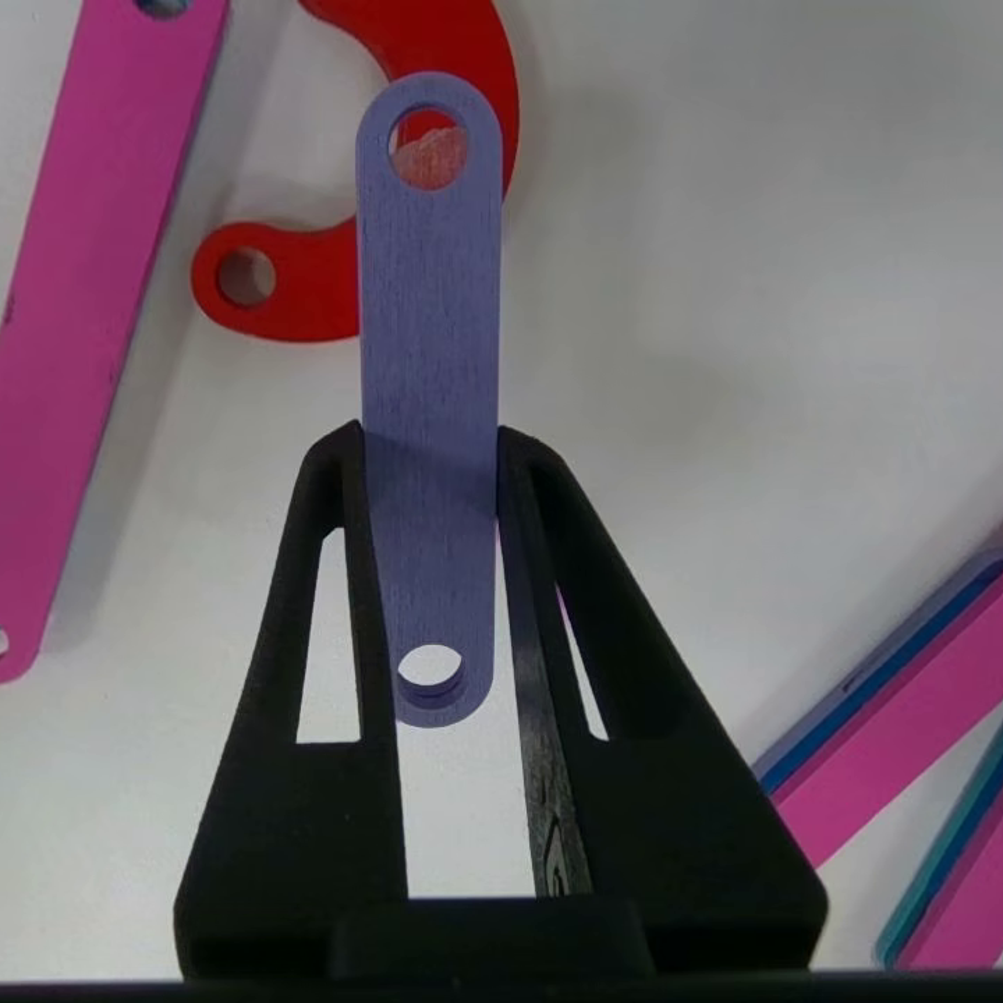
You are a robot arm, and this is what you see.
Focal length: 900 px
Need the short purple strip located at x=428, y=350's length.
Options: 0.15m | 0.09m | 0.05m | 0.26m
0.09m
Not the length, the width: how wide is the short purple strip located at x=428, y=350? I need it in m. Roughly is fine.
0.02m.
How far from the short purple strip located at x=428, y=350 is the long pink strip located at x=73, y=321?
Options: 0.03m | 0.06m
0.06m
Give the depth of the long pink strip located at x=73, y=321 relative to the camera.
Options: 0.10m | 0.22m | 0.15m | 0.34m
0.15m
